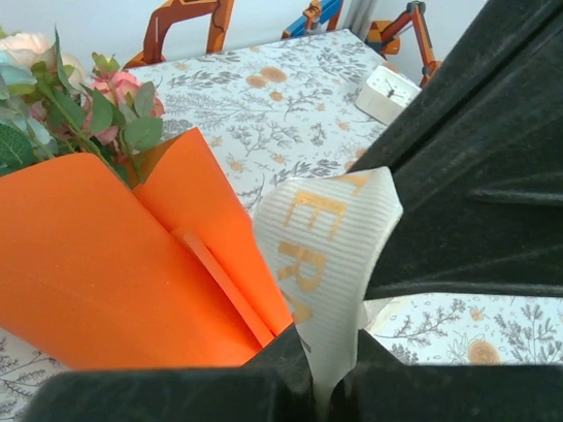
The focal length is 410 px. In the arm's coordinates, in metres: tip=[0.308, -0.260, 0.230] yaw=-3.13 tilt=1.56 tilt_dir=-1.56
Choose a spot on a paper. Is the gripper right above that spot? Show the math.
Paper: at (103, 268)
Going straight down, the gripper lands at: (329, 299)
Gap right in the picture ≈ -0.116 m
Gap up in the picture ≈ 0.072 m
Picture right, in the arm's axes = (cos(yaw), sin(yaw)) = (cos(-3.13), sin(-3.13)) = (-1.000, -0.012)
Picture up, in the arm's axes = (-sin(yaw), cos(yaw)) = (0.012, -1.000)
Move = gap right * picture right + gap up * picture up = -0.116 * (-1.000, -0.012) + 0.072 * (0.012, -1.000) = (0.117, -0.071) m
Target = tip + move = (0.308, -0.260) + (0.117, -0.071) = (0.425, -0.331) m
Distance to move = sqrt(0.117^2 + (-0.071)^2) = 0.137 m
Lined up (within 0.02 m)? 0.137 >= 0.02, so no
